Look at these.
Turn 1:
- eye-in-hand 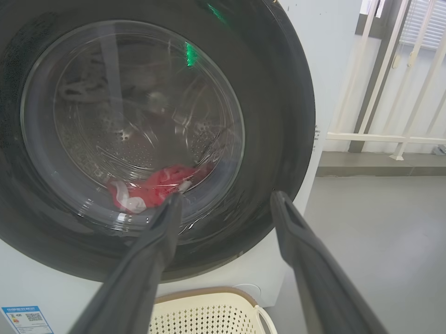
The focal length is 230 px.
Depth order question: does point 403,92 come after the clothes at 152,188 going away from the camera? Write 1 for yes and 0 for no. 1
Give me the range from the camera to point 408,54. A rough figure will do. 1169 mm
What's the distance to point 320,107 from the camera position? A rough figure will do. 343 mm
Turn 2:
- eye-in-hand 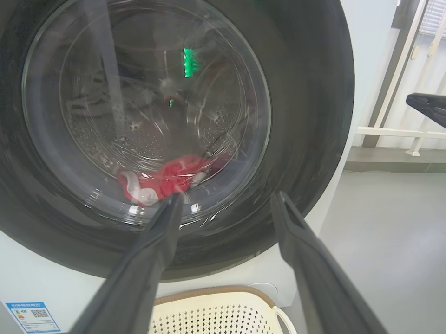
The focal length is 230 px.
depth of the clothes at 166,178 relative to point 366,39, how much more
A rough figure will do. 126 mm
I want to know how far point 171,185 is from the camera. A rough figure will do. 396 mm
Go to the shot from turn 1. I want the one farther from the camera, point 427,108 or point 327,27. point 427,108
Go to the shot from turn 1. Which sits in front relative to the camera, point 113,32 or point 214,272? point 113,32
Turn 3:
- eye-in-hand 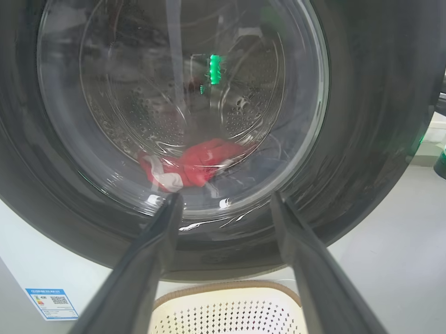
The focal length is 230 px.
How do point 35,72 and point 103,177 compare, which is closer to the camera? point 35,72
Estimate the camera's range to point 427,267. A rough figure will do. 625 mm
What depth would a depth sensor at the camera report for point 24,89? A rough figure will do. 228 mm
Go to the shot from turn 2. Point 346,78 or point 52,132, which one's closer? point 346,78
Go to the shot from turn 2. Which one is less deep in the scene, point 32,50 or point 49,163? point 32,50
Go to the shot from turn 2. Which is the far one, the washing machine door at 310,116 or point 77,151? point 77,151
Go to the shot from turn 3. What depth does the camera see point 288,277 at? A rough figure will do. 416 mm
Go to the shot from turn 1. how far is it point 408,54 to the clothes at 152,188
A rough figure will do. 1528 mm
